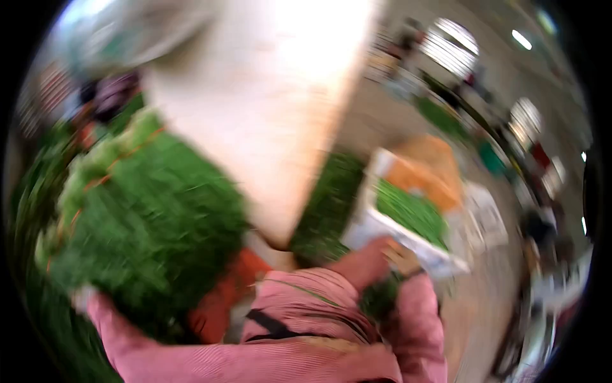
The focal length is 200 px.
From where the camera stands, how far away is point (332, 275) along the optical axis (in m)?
0.458

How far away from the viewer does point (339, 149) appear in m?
1.311

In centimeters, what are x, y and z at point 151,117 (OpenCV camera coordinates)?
(-52.5, -26.8, 50.2)

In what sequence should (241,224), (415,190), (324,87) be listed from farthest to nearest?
1. (415,190)
2. (241,224)
3. (324,87)

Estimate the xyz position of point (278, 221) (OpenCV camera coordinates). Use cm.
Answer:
(-8.2, 10.3, 72.4)

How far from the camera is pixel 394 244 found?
19.14 inches

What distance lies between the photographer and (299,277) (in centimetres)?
47.6

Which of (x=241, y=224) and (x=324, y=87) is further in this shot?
(x=241, y=224)

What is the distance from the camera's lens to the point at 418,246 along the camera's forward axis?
0.713 meters

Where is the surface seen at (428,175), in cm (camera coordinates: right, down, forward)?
(68.8, -9.8, 88.9)

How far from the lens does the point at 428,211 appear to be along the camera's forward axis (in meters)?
0.877

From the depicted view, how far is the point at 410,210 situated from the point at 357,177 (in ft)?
1.685

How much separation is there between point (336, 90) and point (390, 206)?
725mm

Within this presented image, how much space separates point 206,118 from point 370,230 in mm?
694

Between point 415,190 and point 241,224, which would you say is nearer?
point 241,224

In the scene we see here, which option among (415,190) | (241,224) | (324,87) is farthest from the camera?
(415,190)

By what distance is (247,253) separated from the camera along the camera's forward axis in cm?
80.0

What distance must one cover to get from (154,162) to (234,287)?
57.2 cm

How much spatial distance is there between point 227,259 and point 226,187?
0.347 metres

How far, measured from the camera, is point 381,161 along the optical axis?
91.0cm

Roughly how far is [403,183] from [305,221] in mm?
543

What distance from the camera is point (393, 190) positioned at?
891mm
